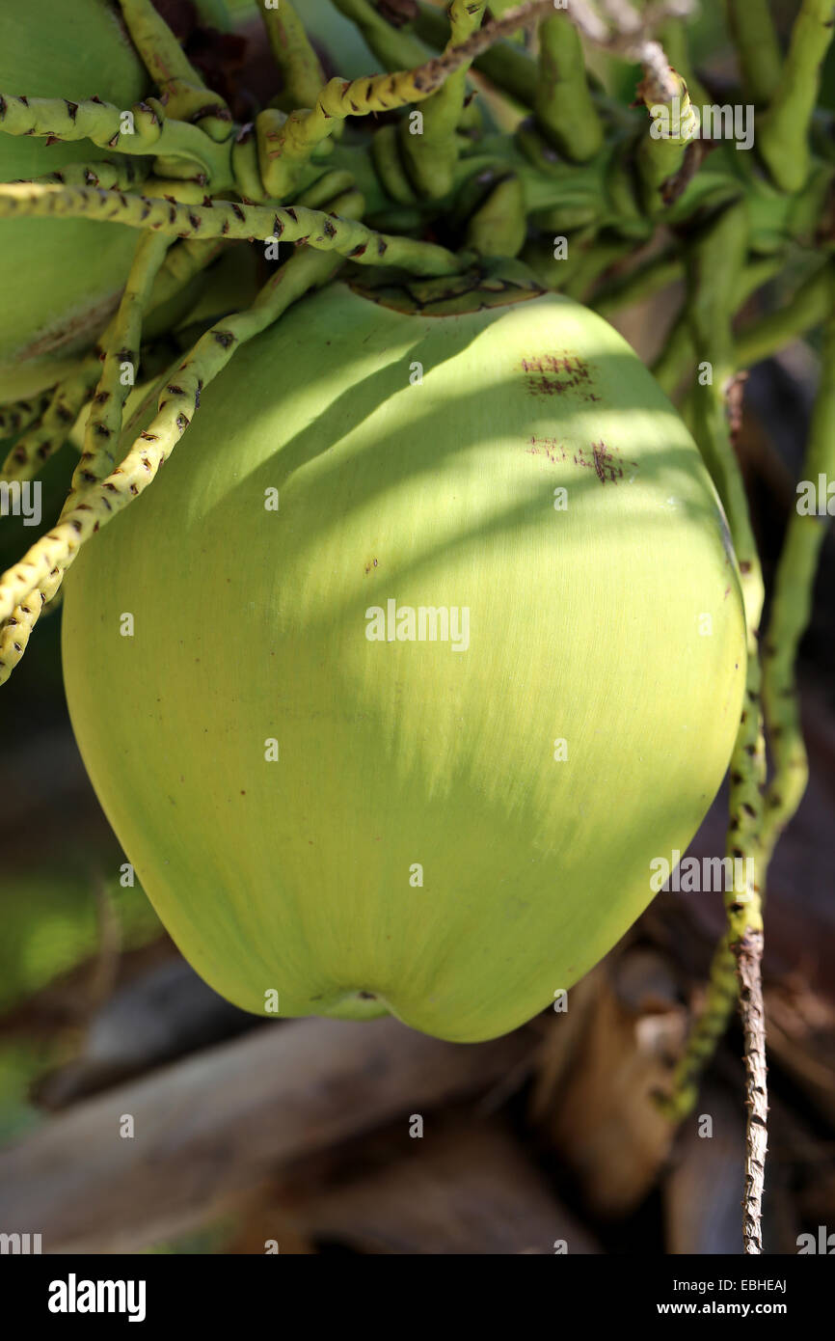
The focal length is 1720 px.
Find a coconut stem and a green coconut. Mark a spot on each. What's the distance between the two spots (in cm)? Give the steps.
Coconut stem: at (752, 743), depth ≈ 53.3 cm
Green coconut: at (412, 659), depth ≈ 46.8 cm
Gap across the image ≈ 10.8 cm
Depth gap = 53.3 − 46.8 = 6.5 cm
Total distance = √(gap across the image² + depth gap²) = √(10.8² + 6.5²) = 12.6 cm
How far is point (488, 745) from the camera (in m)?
0.471
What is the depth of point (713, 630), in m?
0.496
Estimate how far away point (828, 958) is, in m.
0.759
